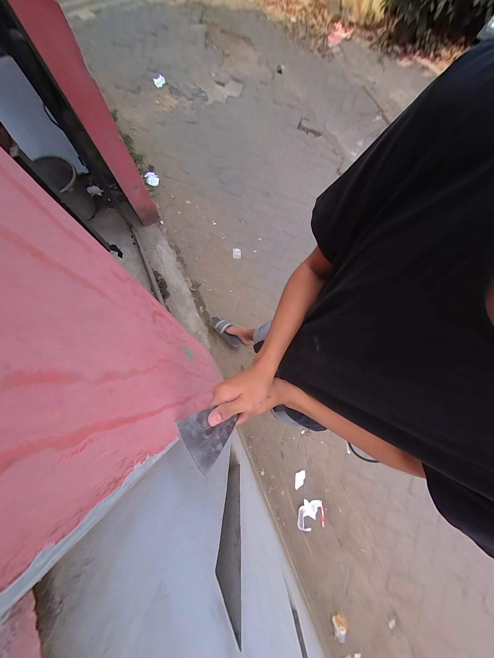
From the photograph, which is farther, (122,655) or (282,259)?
(282,259)

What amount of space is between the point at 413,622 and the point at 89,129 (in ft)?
11.36

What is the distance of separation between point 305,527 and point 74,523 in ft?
5.88

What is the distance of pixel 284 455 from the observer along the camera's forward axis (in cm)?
145.3

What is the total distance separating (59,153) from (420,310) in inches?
110.31

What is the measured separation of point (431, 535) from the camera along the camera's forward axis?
1315 millimetres

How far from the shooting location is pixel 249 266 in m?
1.77

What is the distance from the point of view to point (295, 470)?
4.717 feet

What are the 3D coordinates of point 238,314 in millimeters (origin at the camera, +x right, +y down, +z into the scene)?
(-66, -111, 1666)

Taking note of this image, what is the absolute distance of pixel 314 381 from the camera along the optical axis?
38.9cm

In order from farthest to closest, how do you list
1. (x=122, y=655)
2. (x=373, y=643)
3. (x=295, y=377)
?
(x=373, y=643) > (x=295, y=377) > (x=122, y=655)

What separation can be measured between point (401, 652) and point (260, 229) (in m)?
3.01

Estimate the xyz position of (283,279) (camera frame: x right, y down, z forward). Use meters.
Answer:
(0.297, -0.405, 1.733)

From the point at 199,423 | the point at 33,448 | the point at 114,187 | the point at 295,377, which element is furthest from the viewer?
the point at 114,187

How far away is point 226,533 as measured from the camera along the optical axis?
0.47 metres

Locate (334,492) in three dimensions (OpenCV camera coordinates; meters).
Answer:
(0.593, 1.102, 1.417)

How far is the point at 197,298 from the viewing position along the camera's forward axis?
5.465ft

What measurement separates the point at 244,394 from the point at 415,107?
350 mm

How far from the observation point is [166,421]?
0.24 metres

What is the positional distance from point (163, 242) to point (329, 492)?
2.30 metres

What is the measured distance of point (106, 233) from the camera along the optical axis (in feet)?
5.70

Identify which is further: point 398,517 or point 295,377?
point 398,517

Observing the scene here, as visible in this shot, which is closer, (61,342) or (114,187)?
(61,342)
